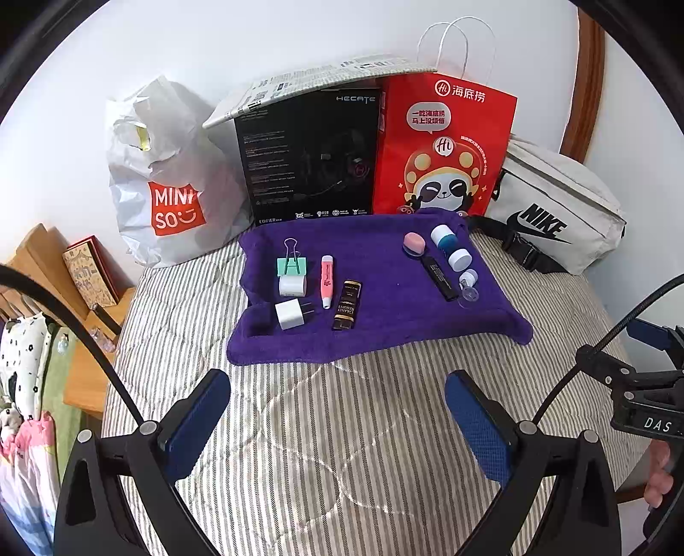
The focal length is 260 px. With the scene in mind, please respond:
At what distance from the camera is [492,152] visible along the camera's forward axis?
342 mm

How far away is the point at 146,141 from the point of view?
193 mm

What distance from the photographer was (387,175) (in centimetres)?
37.9

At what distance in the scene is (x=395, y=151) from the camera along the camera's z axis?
346 mm

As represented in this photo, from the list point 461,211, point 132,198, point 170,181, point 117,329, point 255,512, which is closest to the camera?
point 255,512

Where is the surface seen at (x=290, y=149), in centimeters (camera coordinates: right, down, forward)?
(-7.0, -21.8, 33.9)

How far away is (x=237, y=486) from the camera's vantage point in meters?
0.200

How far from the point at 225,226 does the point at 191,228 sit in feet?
0.223

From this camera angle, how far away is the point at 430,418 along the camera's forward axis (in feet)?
0.813

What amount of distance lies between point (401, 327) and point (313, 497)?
0.201 metres

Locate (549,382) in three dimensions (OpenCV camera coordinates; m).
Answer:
(0.290, 0.118, 0.256)

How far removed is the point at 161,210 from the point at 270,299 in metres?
0.211

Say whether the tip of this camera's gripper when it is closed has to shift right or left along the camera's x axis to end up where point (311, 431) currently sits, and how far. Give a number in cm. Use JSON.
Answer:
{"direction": "left", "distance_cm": 2.7}

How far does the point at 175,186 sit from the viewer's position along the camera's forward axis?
0.267 m

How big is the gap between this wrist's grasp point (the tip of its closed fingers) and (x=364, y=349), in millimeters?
166

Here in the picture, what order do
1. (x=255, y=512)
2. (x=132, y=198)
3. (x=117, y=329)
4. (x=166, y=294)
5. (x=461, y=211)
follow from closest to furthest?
(x=255, y=512)
(x=132, y=198)
(x=166, y=294)
(x=461, y=211)
(x=117, y=329)

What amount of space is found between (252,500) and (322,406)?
0.129 metres

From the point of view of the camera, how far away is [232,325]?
1.064 feet

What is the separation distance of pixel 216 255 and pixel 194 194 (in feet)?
0.447

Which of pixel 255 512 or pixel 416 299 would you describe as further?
pixel 416 299

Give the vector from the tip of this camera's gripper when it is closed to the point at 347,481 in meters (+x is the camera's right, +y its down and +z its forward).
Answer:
(0.010, 0.144, 0.079)

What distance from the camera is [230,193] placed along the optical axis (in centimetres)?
36.3

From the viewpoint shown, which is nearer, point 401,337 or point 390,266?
point 401,337

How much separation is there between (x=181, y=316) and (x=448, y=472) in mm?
394

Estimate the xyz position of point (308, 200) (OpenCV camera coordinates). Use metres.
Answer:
(-0.049, -0.160, 0.415)

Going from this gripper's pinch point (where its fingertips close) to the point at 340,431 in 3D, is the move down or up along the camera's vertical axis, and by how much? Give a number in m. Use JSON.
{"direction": "down", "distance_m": 0.103}
